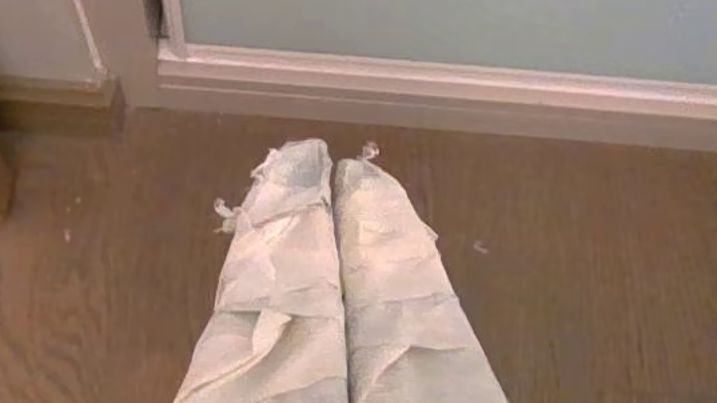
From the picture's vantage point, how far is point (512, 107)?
75.6cm

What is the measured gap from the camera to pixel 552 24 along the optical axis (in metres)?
0.678

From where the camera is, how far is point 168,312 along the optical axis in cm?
67.0

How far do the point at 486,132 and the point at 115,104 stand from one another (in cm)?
32.1

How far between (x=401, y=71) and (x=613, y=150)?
0.660 feet

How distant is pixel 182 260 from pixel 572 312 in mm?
317

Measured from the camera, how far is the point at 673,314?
0.733m

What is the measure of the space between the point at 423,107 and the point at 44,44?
31.9 cm

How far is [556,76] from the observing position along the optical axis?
29.86 inches

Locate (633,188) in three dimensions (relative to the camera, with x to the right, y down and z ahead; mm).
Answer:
(231, -11, 773)

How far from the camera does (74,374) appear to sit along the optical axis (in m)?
0.635

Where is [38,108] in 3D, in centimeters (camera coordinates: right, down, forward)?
(-26.6, -7.7, 69.0)

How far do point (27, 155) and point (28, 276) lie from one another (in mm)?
109

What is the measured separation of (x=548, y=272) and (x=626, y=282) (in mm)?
65

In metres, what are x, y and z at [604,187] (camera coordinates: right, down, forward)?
(0.206, -0.012, 0.771)

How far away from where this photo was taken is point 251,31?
2.183 feet

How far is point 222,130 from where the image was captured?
0.747 metres

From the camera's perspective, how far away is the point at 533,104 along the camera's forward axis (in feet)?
2.484
